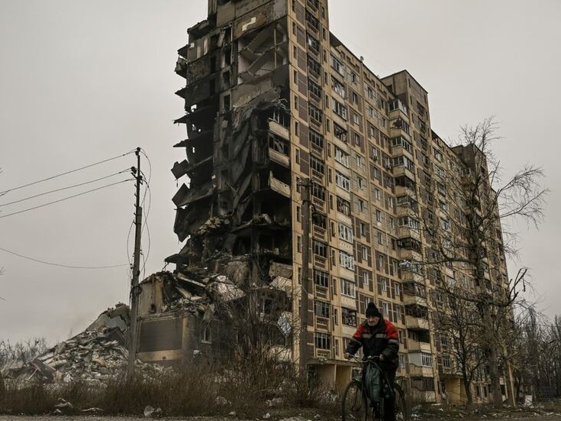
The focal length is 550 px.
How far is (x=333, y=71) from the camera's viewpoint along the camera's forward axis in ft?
196

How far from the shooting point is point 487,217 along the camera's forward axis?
90.8 feet

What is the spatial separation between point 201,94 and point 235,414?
45224 millimetres

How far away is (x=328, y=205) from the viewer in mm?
52974

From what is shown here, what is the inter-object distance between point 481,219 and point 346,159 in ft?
104

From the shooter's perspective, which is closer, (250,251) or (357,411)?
(357,411)

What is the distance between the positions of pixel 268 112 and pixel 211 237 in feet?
41.5

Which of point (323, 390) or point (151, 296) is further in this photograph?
point (151, 296)

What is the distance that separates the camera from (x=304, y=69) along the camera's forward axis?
54101mm

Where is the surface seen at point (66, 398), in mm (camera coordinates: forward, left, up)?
(16331, 6404, -5606)

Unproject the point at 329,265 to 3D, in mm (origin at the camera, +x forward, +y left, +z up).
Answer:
(50688, -4495, -5046)

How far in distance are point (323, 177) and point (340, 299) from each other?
38.4 feet

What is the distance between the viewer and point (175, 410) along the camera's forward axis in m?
15.4

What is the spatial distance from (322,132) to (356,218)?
9.86 metres

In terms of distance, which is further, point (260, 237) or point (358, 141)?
point (358, 141)

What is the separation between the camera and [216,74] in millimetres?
56687

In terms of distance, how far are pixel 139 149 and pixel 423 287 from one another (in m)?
44.3

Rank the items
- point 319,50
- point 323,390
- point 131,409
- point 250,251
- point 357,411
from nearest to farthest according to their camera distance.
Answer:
point 357,411 < point 131,409 < point 323,390 < point 250,251 < point 319,50

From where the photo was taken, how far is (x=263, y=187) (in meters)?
49.3

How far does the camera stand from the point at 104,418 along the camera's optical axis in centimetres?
1433

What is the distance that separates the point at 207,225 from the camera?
50850 mm

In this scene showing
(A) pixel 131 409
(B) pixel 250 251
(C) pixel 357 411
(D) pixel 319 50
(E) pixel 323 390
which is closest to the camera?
(C) pixel 357 411

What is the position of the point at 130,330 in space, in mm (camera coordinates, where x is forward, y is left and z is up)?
(24535, 6692, -5359)
